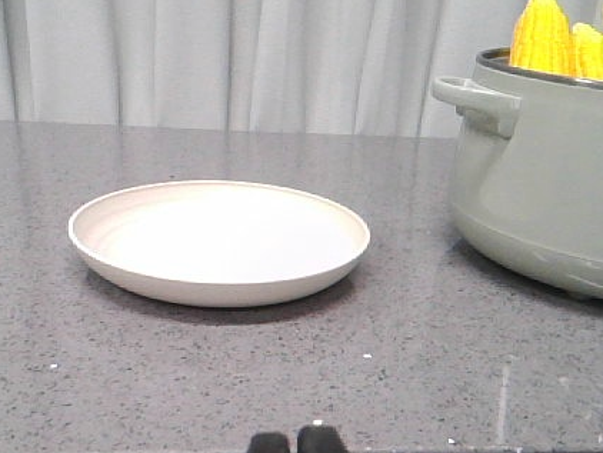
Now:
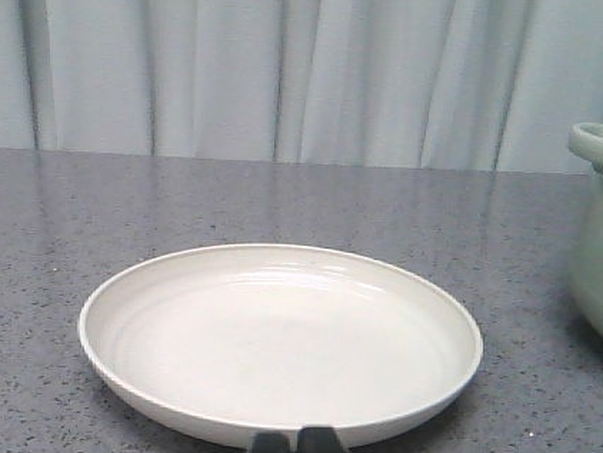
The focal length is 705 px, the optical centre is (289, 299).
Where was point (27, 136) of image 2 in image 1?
[9, 111]
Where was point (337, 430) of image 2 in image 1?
[257, 284]
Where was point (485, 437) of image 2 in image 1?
[368, 302]
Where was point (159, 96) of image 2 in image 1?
[124, 73]
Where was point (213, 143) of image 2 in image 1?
[173, 114]
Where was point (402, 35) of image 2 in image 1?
[334, 18]
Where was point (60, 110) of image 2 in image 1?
[37, 86]
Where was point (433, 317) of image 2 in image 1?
[339, 228]
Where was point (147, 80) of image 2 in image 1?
[114, 59]
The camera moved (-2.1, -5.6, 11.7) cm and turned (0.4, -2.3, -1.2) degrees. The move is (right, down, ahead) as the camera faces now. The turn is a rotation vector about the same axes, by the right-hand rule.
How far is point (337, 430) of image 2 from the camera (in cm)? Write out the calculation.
Match in image 1: (257, 284)
Lens distortion: small
With the camera's turn undone = (257, 284) rotated by (-0.4, 2.3, 1.2) degrees = (286, 289)
Disparity in y = 289 - 430 = -141 px
Pixels from centre = 289 - 299 = -10 px
Depth = (focal length · move down - pixels from centre · move ahead) / disparity = (705 · (-5.6) - (-10) · 11.7) / (-141) = (-3948 - (-117)) / (-141) = -3831 / (-141) = 27.2 cm
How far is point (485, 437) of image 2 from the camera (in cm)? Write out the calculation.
Match in image 1: (368, 302)
Lens distortion: small
With the camera's turn undone = (368, 302) rotated by (-0.4, 2.3, 1.2) degrees = (397, 309)
Disparity in y = 309 - 437 = -128 px
Pixels from centre = 309 - 299 = 10 px
Depth = (focal length · move down - pixels from centre · move ahead) / disparity = (705 · (-5.6) - 10 · 11.7) / (-128) = (-3948 - 117) / (-128) = -4065 / (-128) = 31.8 cm
